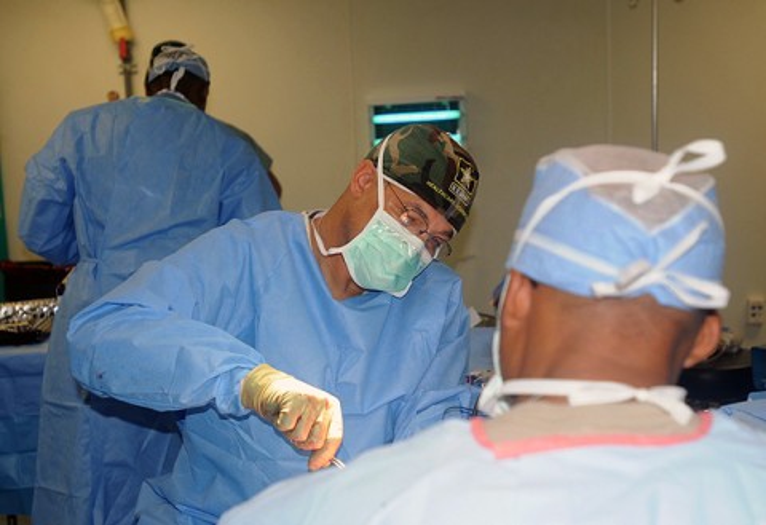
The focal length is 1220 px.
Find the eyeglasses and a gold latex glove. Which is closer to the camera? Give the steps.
Eyeglasses: pixel (422, 228), depth ~ 184.3 cm
Gold latex glove: pixel (296, 412), depth ~ 150.8 cm
Compare the depths: 150.8 < 184.3
Closer: gold latex glove
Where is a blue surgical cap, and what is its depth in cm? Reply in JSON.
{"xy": [626, 225], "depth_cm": 119.6}
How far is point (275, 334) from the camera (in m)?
1.750
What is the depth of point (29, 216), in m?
2.411
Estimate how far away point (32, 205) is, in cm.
238.5
